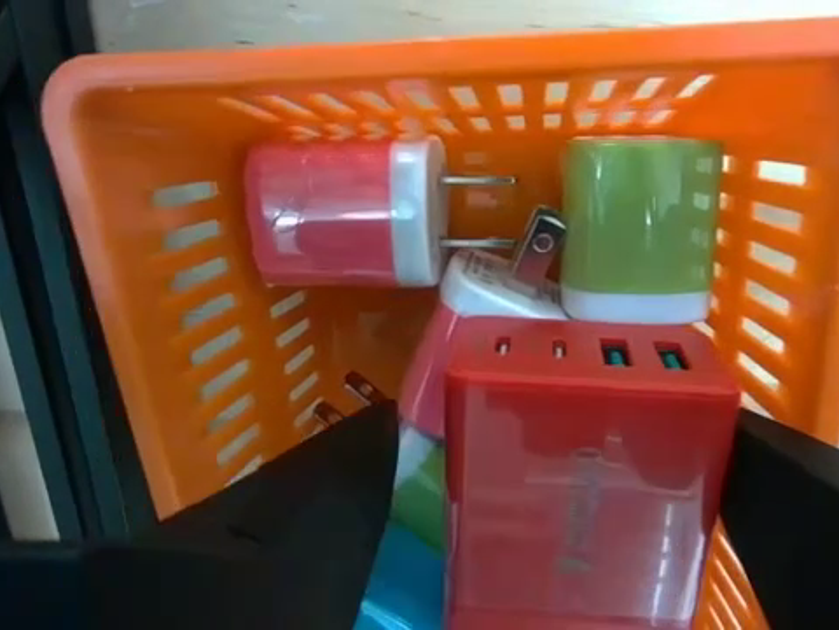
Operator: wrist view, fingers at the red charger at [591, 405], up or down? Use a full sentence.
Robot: To be aimed dead at the red charger, I should move in my camera view up.
